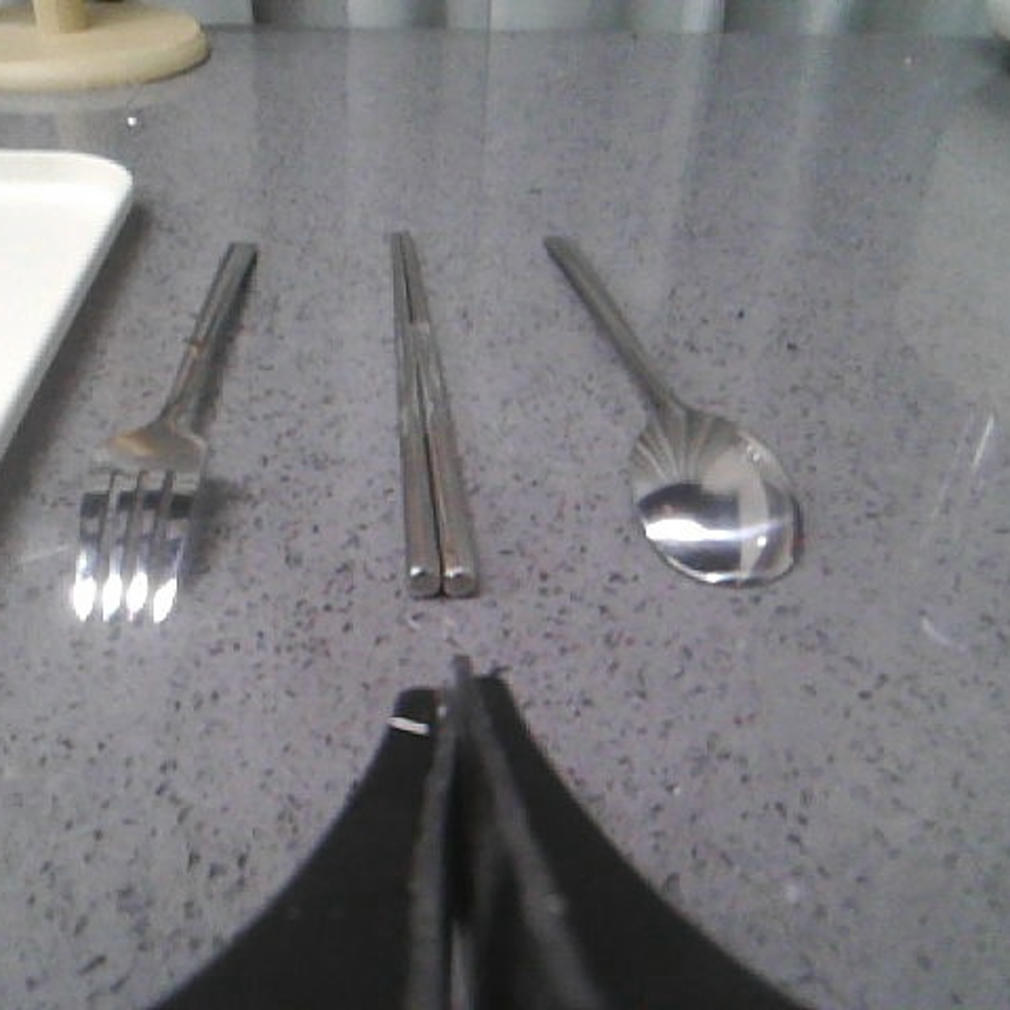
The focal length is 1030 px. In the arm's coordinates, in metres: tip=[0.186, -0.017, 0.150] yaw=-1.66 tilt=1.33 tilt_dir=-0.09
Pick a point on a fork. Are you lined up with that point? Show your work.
Fork: pixel (163, 455)
Going straight down, the gripper lands at: (470, 996)
Error right in the picture ≈ -0.063 m
Error up in the picture ≈ 0.109 m
Picture right, in the arm's axes = (cos(yaw), sin(yaw)) = (cos(-1.66), sin(-1.66)) = (-0.089, -0.996)
Picture up, in the arm's axes = (-sin(yaw), cos(yaw)) = (0.996, -0.089)
Move = error right × picture right + error up × picture up = -0.063 × (-0.089, -0.996) + 0.109 × (0.996, -0.089) = (0.114, 0.053) m
New position = tip + move = (0.186, -0.017) + (0.114, 0.053) = (0.300, 0.036) m
Distance to move = √(0.114² + 0.053²) = 0.126 m
Lined up (within 0.02 m)? 0.126 ≥ 0.02, so no
